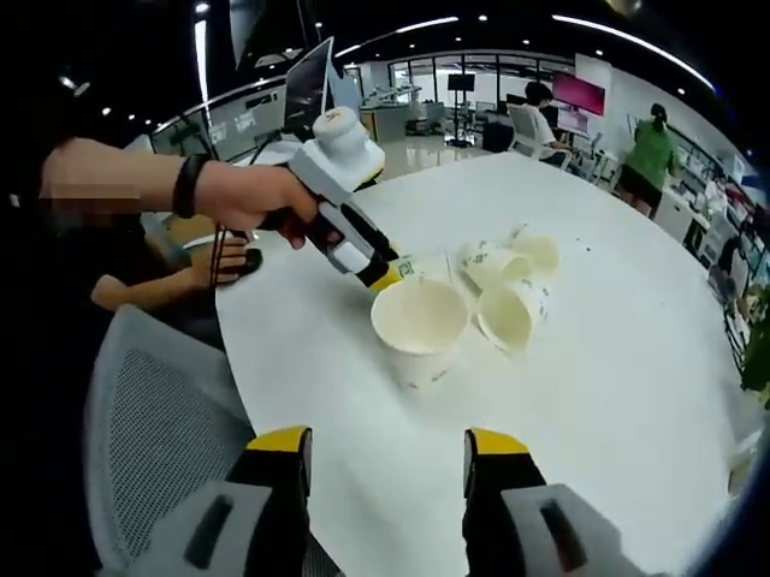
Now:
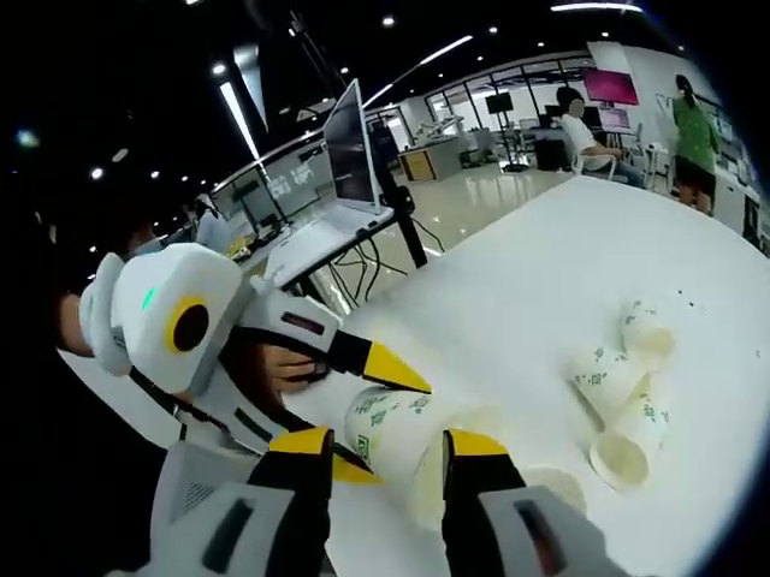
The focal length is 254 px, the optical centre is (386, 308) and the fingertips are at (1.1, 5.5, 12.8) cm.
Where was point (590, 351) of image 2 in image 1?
[477, 242]
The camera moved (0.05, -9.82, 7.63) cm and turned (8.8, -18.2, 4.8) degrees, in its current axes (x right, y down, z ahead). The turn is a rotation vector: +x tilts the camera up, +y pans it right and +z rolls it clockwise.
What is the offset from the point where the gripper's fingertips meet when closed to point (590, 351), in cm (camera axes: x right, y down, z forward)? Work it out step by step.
Same point in image 1: (477, 242)
Lens distortion: too large to triangulate
Estimated depth ≈ 19.2 cm
Right of the camera ≈ 20.6 cm
Down from the camera ≈ 4.3 cm
Offset = (right, down, depth) − fingertips = (20.6, 4.3, 19.2) − (1.1, 5.5, 12.8) = (19.5, -1.2, 6.4) cm
Would closing now pinch that exact spot? no
